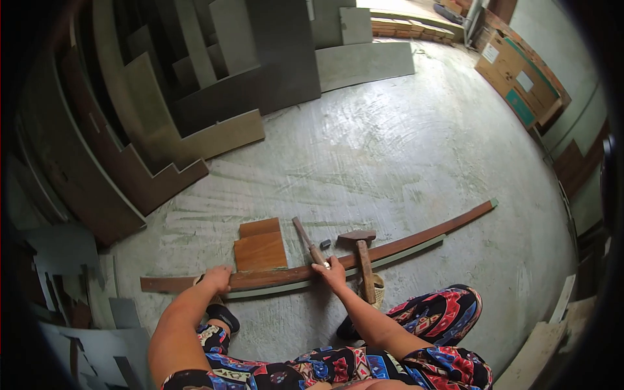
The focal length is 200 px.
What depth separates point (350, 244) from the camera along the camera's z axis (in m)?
0.65

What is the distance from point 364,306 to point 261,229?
40.5cm

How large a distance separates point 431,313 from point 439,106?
1106mm

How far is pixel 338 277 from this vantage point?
0.51 m

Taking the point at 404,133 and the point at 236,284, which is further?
the point at 404,133

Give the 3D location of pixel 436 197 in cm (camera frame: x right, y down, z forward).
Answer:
(51.4, 4.8, 71.7)

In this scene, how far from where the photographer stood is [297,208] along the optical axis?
685mm

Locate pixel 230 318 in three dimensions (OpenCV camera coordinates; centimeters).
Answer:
(-26.3, 42.4, 49.4)

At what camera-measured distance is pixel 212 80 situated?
701mm

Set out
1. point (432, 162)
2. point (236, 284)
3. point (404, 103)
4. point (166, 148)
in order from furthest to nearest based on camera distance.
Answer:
point (404, 103) → point (432, 162) → point (166, 148) → point (236, 284)

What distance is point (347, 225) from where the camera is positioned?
670 mm

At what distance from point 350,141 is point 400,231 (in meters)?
0.41

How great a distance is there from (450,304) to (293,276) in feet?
1.51

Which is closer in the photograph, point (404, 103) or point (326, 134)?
point (326, 134)

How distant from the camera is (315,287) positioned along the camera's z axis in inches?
22.94

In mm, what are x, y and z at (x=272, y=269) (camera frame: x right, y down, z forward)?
(-129, 269, 591)

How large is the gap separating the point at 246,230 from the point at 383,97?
89.5 cm

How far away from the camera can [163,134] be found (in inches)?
23.25

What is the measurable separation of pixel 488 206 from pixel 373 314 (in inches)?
33.15

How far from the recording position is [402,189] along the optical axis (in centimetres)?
72.9

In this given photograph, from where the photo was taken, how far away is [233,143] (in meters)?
0.72

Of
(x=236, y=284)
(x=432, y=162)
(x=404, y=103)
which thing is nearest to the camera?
(x=236, y=284)

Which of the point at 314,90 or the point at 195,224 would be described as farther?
the point at 314,90
